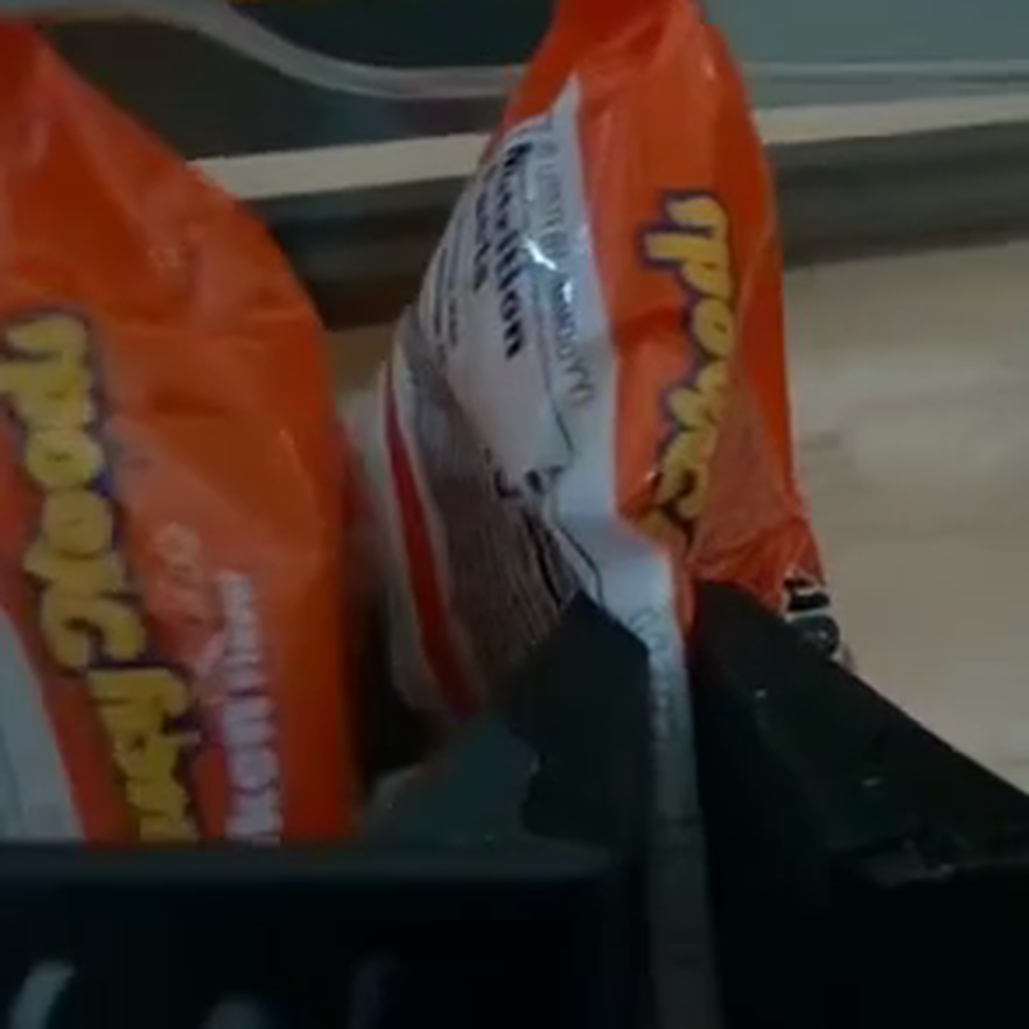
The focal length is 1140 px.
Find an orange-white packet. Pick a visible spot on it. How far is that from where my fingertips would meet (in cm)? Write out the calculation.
Where the fingertips would meet: at (672, 639), depth ≈ 11.0 cm
Orange-white packet: at (572, 418), depth ≈ 9.8 cm
Ahead = object depth - fingertip depth = 9.8 - 11.0 = -1.2 cm
Right of the fingertips ≈ -1.0 cm
Down from the fingertips ≈ -2.1 cm
Total distance = sqrt(ahead^2 + right^2 + down^2) = sqrt((-1.2)^2 + (-1.0)^2 + (-2.1)^2) = 2.6 cm
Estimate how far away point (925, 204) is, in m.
0.246
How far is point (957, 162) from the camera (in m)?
0.243
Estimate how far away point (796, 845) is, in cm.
6.7
